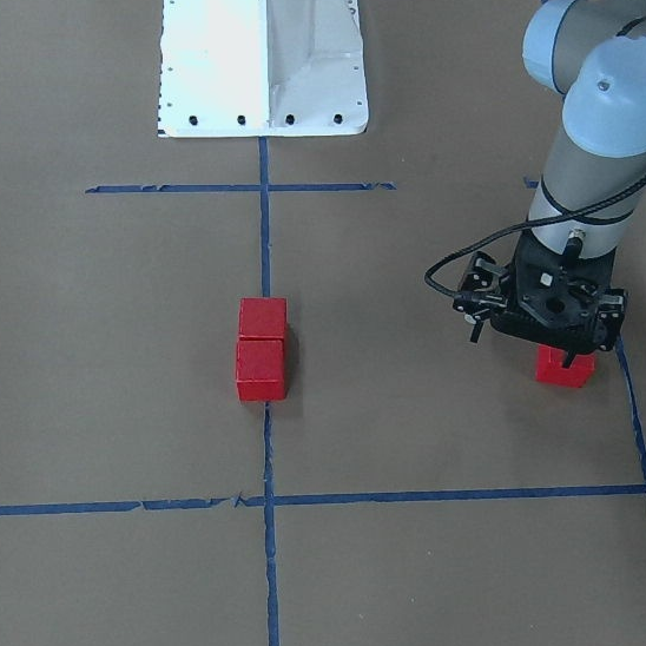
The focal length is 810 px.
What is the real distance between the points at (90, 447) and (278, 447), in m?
0.197
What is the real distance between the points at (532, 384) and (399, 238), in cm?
23.8
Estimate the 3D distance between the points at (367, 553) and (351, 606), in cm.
5.5
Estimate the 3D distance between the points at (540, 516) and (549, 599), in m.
0.084
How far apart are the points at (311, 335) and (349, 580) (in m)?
0.277
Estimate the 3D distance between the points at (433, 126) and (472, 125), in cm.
5.1
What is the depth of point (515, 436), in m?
0.880
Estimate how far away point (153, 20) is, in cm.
110.4
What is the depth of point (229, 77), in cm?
104.2
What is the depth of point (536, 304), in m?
0.629
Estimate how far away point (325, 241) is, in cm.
96.9
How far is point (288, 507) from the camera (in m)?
0.829
